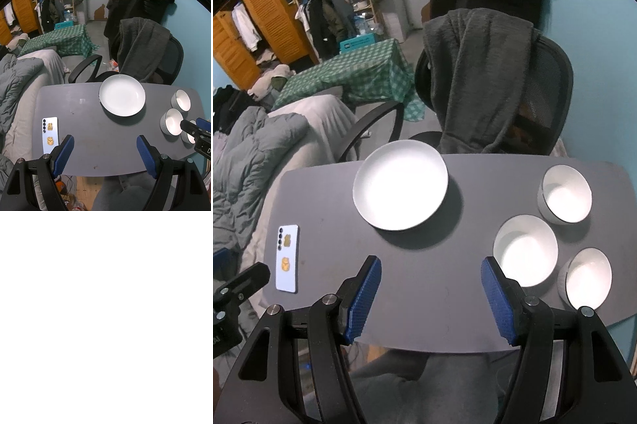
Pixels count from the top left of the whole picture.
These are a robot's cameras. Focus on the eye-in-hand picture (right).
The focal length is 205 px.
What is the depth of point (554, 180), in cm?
32.6
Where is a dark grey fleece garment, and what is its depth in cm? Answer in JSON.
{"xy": [479, 76], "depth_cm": 39.5}
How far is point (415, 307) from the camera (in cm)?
30.7
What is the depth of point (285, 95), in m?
1.12
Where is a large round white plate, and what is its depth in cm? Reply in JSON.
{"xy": [400, 184], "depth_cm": 35.3}
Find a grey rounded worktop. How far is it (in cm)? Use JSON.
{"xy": [433, 292], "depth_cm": 31.2}
